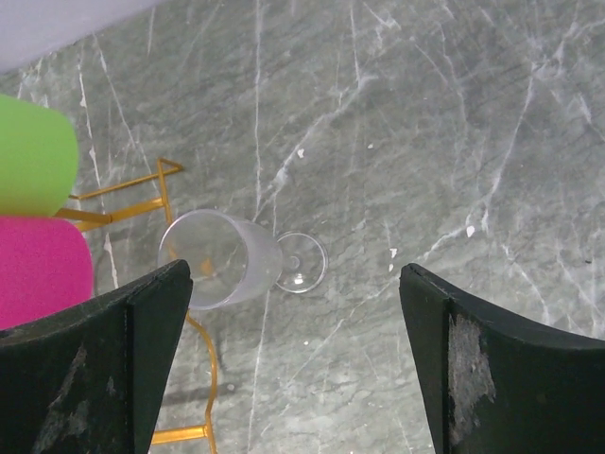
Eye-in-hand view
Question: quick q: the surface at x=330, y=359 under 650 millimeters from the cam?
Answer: Yes

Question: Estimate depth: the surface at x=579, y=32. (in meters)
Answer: 0.366 meters

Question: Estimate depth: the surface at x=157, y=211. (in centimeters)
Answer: 44.4 centimeters

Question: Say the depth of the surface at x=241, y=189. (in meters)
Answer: 0.424 meters

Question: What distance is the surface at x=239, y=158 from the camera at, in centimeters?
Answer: 42.9 centimeters

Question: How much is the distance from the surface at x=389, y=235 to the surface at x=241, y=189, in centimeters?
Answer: 17.3 centimeters

